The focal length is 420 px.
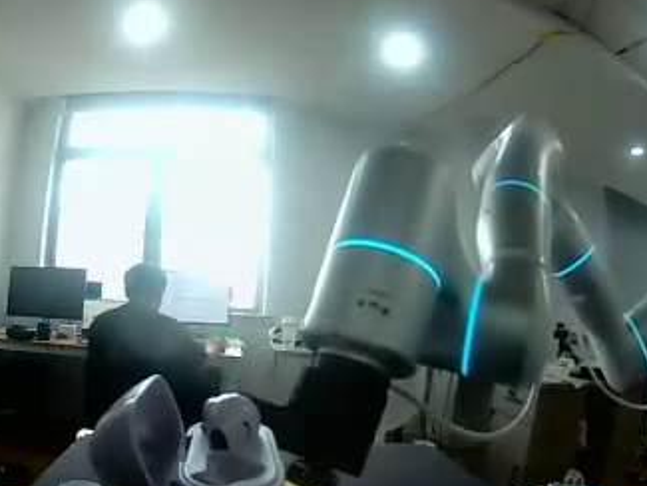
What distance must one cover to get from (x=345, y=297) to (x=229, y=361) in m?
1.87

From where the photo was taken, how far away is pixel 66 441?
2062 millimetres

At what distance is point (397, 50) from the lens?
236.9cm

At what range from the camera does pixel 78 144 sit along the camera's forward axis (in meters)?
2.67

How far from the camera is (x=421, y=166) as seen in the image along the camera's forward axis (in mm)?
349

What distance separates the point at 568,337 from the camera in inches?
96.54

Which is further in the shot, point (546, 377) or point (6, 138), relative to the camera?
point (6, 138)

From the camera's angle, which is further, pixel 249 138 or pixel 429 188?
pixel 249 138

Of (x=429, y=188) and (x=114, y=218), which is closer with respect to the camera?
(x=429, y=188)

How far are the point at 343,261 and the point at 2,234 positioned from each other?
9.873 ft

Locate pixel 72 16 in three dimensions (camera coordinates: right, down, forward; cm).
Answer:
(-126.7, -136.4, 180.5)

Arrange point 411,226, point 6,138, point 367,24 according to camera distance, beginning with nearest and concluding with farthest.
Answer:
point 411,226
point 367,24
point 6,138

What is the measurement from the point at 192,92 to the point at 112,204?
1008mm

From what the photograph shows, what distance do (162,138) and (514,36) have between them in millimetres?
2428

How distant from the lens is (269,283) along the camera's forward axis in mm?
2850

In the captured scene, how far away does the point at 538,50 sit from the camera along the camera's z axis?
2.10 meters

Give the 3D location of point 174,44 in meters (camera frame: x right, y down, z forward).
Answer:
(-0.822, -1.258, 2.262)

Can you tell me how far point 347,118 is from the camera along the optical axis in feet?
10.37

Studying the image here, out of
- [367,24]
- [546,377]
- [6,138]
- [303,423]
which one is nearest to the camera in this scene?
[303,423]

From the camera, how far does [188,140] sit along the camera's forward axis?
2.85m

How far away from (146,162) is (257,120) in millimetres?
859

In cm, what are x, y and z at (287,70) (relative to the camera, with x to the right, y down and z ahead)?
(-18.4, -116.2, 265.2)

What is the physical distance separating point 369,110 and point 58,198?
7.859ft
